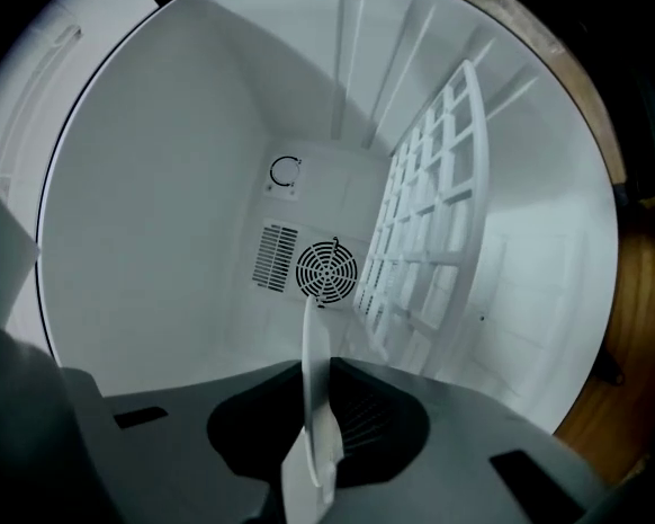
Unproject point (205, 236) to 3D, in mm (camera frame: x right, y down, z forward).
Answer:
(-128, -29, 154)

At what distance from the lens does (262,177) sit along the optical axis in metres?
0.225

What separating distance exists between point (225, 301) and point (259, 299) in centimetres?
4.8

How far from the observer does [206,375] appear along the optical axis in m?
0.168

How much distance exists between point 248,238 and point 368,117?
21.4cm

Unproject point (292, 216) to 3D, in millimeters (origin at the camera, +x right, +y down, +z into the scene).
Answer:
(-49, -63, 229)

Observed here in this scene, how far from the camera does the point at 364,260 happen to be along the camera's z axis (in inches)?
9.07

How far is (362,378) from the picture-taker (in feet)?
0.237

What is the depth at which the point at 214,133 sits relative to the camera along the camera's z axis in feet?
0.408

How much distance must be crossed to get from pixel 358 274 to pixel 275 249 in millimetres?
120

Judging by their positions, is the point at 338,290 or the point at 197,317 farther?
the point at 338,290

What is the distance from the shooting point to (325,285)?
226 millimetres

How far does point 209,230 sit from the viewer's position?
0.522 ft

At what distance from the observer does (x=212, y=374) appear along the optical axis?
0.174m

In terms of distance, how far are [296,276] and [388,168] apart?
20.8 centimetres

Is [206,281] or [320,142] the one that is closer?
[206,281]

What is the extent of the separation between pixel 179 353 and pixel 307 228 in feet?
0.717

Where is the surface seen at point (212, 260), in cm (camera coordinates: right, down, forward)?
(-13.3, -0.3, 17.2)

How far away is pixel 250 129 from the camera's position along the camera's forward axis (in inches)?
6.72

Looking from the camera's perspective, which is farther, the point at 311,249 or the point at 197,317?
the point at 311,249

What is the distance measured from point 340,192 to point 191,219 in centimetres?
18.4
